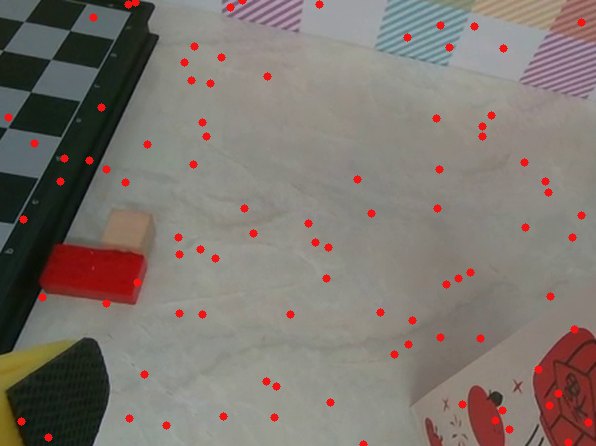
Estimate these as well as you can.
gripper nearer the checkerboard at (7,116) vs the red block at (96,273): The red block
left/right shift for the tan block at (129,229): Left 17.0 cm
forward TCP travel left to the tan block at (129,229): 26.2 cm
